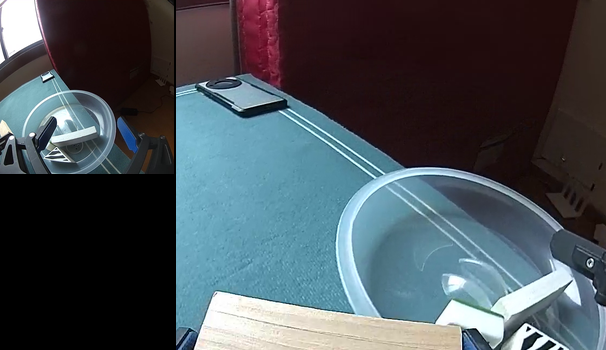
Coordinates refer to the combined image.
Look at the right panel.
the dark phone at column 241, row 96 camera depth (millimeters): 428
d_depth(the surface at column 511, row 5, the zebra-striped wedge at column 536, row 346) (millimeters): 758
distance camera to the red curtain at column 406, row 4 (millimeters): 608
